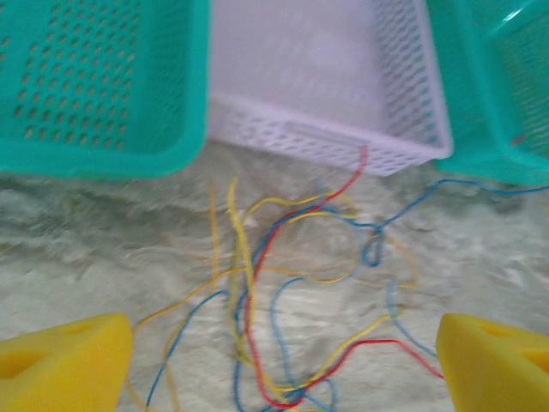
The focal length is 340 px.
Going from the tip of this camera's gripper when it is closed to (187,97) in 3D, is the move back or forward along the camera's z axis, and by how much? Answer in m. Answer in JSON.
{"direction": "forward", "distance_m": 0.103}

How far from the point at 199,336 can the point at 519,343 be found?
0.227 meters

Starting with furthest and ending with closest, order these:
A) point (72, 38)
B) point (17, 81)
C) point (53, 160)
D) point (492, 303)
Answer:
point (492, 303)
point (72, 38)
point (17, 81)
point (53, 160)

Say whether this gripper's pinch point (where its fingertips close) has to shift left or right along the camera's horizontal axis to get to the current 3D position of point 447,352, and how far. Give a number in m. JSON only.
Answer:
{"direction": "right", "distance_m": 0.044}

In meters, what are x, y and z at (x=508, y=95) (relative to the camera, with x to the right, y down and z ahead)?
(0.374, -0.180, 0.542)

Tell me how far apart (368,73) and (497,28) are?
1.032ft

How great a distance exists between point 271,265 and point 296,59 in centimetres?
23.9

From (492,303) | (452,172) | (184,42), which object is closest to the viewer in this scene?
(184,42)

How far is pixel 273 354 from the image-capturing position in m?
0.274

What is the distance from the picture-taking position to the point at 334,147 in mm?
312

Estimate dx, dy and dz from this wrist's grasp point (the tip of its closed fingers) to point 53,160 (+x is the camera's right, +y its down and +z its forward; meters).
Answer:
(-0.107, -0.056, 0.063)

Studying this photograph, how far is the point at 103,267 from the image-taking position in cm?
24.5

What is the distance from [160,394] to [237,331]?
6.8 cm

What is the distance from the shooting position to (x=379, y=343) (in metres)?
0.316

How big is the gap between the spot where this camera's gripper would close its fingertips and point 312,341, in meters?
0.216

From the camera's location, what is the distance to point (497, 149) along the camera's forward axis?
12.80 inches

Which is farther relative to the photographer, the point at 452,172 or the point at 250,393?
the point at 452,172

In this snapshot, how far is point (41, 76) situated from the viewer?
266 millimetres

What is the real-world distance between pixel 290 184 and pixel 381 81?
0.661 ft

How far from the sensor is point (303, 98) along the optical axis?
1.220ft

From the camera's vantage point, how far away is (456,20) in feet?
1.197

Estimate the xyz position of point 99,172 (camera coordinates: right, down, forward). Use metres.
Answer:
(-0.088, -0.017, 0.165)

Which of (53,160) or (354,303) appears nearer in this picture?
(53,160)

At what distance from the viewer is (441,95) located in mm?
342

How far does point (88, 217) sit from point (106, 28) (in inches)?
6.94

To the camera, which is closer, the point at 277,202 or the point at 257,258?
the point at 257,258

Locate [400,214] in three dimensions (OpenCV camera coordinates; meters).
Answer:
(0.136, 0.009, 0.378)
